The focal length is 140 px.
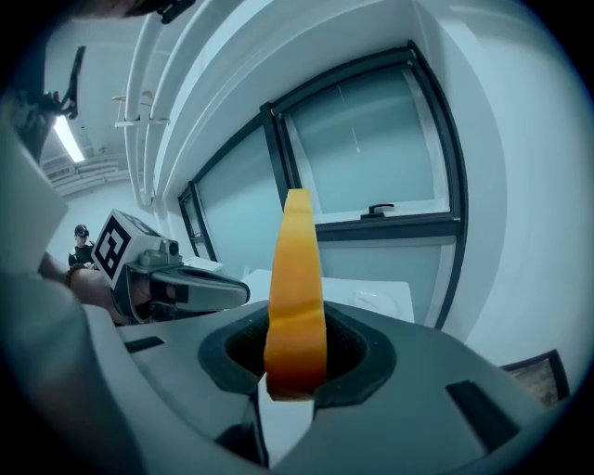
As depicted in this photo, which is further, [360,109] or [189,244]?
[189,244]

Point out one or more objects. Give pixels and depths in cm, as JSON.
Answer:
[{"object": "plate", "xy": [373, 301], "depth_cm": 39.0}]

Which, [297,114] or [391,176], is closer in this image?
[391,176]

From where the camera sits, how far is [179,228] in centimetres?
221.4

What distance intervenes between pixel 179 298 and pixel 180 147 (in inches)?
67.65

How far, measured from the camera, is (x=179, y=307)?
10.2 cm

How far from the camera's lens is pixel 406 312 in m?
0.318

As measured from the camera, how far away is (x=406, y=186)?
54.9 centimetres

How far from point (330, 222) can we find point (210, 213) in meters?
1.624

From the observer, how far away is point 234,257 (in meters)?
1.637

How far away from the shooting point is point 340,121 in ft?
1.966

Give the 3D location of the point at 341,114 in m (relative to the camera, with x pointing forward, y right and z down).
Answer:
(0.580, 0.222, -0.628)

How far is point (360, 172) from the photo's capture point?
64.5 centimetres

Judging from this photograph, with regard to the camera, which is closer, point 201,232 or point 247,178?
point 247,178

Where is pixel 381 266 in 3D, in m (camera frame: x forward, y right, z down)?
(0.737, 0.486, 0.185)

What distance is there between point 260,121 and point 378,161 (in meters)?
0.828

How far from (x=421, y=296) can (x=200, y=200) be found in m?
2.538

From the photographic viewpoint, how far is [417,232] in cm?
53.4
